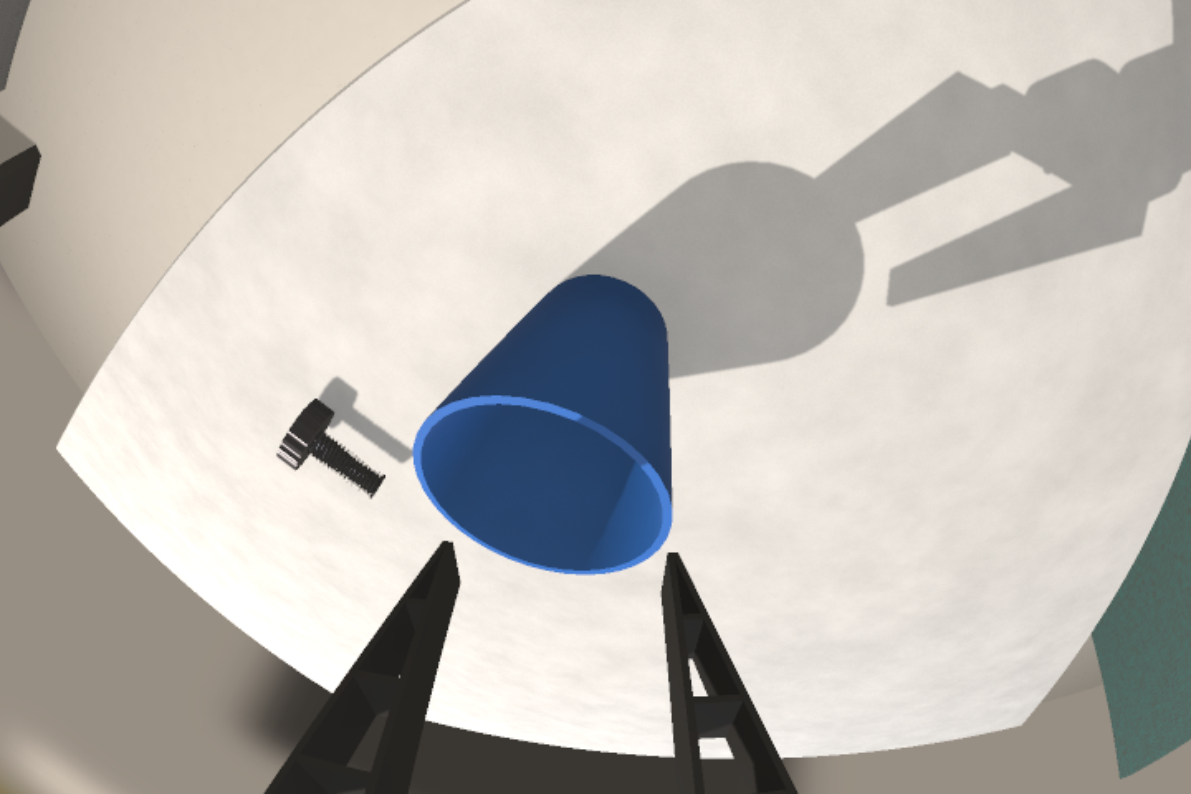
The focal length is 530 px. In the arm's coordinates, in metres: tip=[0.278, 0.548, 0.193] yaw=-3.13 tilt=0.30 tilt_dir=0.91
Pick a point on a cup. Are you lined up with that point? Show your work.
Cup: at (554, 462)
Spot straight below the gripper: (627, 348)
Error right in the image ~ -0.021 m
Error up in the image ~ -0.031 m
Image right, in the arm's axes = (cos(yaw), sin(yaw)) = (cos(-3.13), sin(-3.13)) = (-1.000, -0.012)
Image up, in the arm's axes = (-sin(yaw), cos(yaw)) = (0.012, -1.000)
Move = error right * image right + error up * image up = -0.021 * (-1.000, -0.012) + (-0.031) * (0.012, -1.000) = (0.021, 0.031) m
Goal = tip + move = (0.278, 0.548) + (0.021, 0.031) = (0.299, 0.579) m
Distance to move = sqrt(0.021**2 + 0.031**2) = 0.037 m
Lined up (within 0.02 m)? 0.037 >= 0.02, so no
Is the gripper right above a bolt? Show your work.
Bolt: at (325, 449)
Spot straight below the gripper: (627, 348)
Error right in the image ~ -0.188 m
Error up in the image ~ -0.096 m
Image right, in the arm's axes = (cos(yaw), sin(yaw)) = (cos(-3.13), sin(-3.13)) = (-1.000, -0.012)
Image up, in the arm's axes = (-sin(yaw), cos(yaw)) = (0.012, -1.000)
Move = error right * image right + error up * image up = -0.188 * (-1.000, -0.012) + (-0.096) * (0.012, -1.000) = (0.187, 0.098) m
Goal = tip + move = (0.278, 0.548) + (0.187, 0.098) = (0.465, 0.646) m
Distance to move = sqrt(0.187**2 + 0.098**2) = 0.211 m
Lined up (within 0.02 m)? 0.211 >= 0.02, so no
